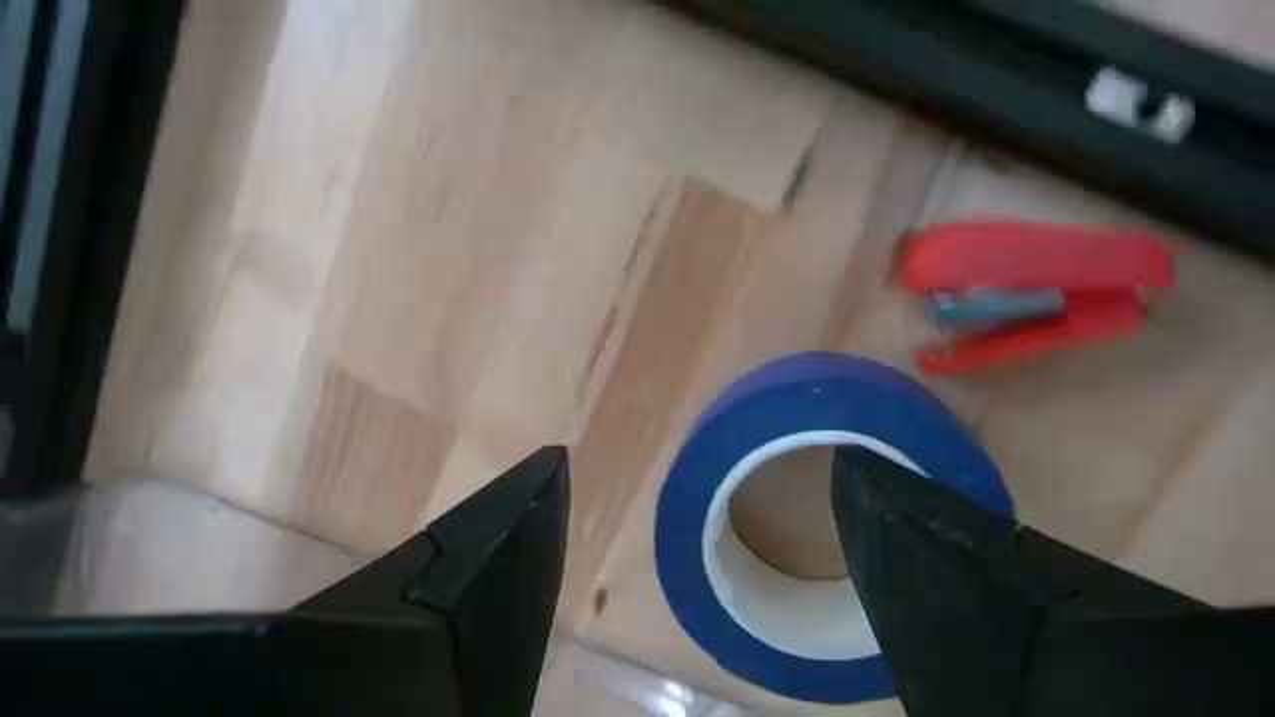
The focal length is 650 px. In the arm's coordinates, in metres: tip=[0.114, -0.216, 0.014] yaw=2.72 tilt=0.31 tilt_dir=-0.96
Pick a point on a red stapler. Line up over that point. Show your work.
Red stapler: at (1036, 289)
Where the gripper would land: (719, 453)
Gap right in the image ≈ 0.051 m
Gap up in the image ≈ 0.030 m
Image right, in the arm's axes = (cos(yaw), sin(yaw)) = (cos(2.72), sin(2.72)) = (-0.912, 0.409)
Image up, in the arm's axes = (-sin(yaw), cos(yaw)) = (-0.409, -0.912)
Move = gap right × image right + gap up × image up = 0.051 × (-0.912, 0.409) + 0.030 × (-0.409, -0.912) = (-0.059, -0.007) m
Target = tip + move = (0.114, -0.216) + (-0.059, -0.007) = (0.055, -0.223) m
Length of the move = √((-0.059)² + (-0.007)²) = 0.059 m
Lined up to begin with (within 0.02 m)? 0.059 ≥ 0.02, so no
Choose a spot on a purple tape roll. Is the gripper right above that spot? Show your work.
Purple tape roll: at (807, 397)
Where the gripper would land: (719, 453)
Gap right in the image ≈ 0.015 m
Gap up in the image ≈ 0.011 m
Image right, in the arm's axes = (cos(yaw), sin(yaw)) = (cos(2.72), sin(2.72)) = (-0.912, 0.409)
Image up, in the arm's axes = (-sin(yaw), cos(yaw)) = (-0.409, -0.912)
Move = gap right × image right + gap up × image up = 0.015 × (-0.912, 0.409) + 0.011 × (-0.409, -0.912) = (-0.018, -0.004) m
Target = tip + move = (0.114, -0.216) + (-0.018, -0.004) = (0.096, -0.220) m
Length of the move = √((-0.018)² + (-0.004)²) = 0.018 m
Lined up (within 0.02 m)? 0.018 < 0.02, so yes
